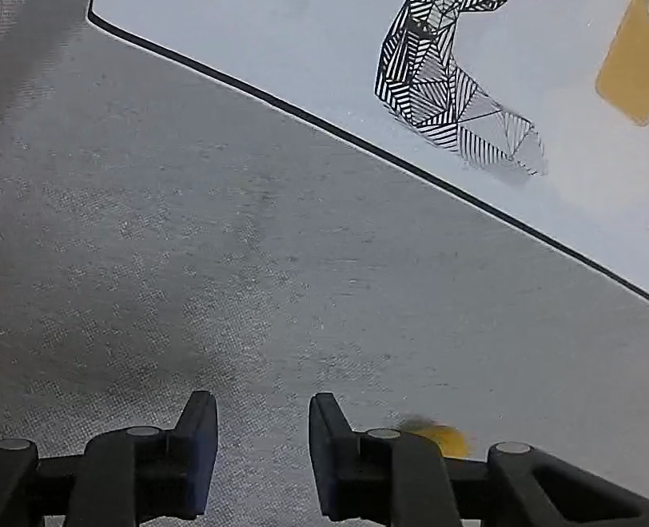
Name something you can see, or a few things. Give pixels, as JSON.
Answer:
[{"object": "yellow fruit", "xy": [436, 438]}]

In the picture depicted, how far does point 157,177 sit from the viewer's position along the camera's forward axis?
0.778ft

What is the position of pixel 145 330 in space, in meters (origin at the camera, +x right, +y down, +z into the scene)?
(-0.066, 0.025, 0.211)

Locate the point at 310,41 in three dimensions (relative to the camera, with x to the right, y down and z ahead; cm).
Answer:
(-0.6, -12.1, 30.7)

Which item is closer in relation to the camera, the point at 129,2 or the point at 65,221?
the point at 65,221

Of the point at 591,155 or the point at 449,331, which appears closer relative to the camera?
the point at 449,331

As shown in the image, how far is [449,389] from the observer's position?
26.5cm

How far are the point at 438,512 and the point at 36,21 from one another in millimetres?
198

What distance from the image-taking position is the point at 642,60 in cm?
36.4

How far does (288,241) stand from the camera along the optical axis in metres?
0.256

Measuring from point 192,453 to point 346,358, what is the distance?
0.143 metres

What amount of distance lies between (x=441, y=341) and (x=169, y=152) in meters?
0.150

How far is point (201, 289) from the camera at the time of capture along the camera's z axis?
228 millimetres

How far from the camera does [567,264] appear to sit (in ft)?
1.116

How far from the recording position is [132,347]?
20.6cm

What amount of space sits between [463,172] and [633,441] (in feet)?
0.621

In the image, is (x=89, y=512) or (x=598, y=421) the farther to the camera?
(x=598, y=421)

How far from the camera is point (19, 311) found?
7.50 inches
